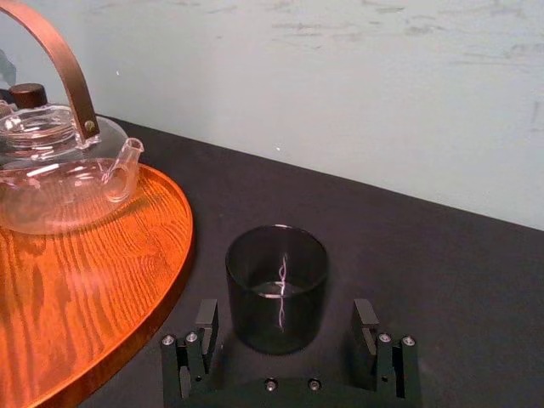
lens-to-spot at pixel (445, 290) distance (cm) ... 26
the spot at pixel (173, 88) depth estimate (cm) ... 48
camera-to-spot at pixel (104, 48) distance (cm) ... 51
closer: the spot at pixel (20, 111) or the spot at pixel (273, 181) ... spot at pixel (20, 111)
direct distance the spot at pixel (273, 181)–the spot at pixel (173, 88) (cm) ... 22
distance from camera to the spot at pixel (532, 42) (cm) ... 27
